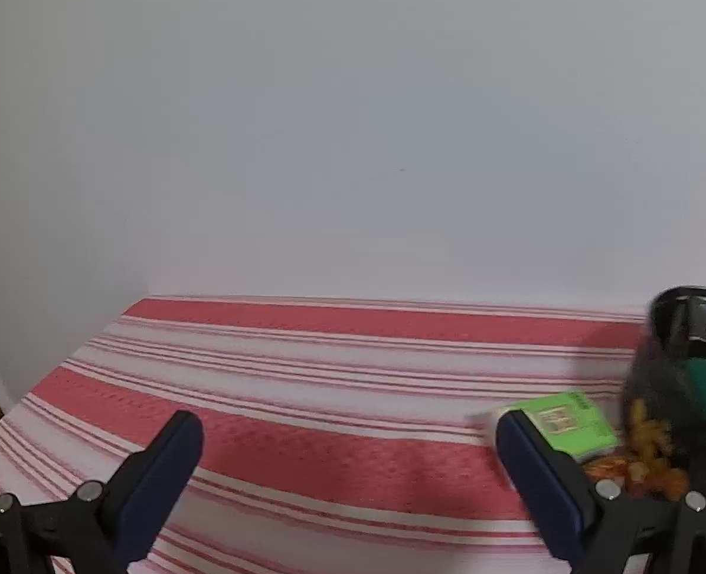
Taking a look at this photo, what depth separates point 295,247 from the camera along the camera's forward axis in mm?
407

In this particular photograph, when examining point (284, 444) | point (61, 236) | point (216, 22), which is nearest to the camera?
point (284, 444)

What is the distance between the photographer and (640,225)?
30.2 cm

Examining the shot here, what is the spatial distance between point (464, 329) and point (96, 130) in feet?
1.801

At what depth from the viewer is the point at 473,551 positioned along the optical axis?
0.461 ft

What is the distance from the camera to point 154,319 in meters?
0.413

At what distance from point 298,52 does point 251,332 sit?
297 mm

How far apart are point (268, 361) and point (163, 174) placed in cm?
27.7

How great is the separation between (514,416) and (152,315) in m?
0.454

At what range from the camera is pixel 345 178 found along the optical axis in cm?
35.9

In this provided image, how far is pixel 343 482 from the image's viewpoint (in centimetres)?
19.4

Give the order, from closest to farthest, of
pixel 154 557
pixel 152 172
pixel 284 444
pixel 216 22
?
pixel 154 557
pixel 284 444
pixel 216 22
pixel 152 172

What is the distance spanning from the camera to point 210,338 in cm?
36.0

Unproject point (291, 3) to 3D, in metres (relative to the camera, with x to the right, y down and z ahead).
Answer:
(-0.061, -0.291, 0.280)

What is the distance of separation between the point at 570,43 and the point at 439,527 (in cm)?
41.3

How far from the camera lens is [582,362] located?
27.2 centimetres

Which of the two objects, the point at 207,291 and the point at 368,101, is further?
the point at 207,291

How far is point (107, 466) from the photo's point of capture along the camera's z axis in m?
0.198

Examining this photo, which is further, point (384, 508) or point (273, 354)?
point (273, 354)

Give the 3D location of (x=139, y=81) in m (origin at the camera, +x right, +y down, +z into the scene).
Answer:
(-0.269, -0.266, 0.343)

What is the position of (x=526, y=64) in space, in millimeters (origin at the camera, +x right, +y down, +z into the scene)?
(164, -215, 266)

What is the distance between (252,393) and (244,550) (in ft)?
0.464

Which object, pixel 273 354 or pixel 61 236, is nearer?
pixel 273 354
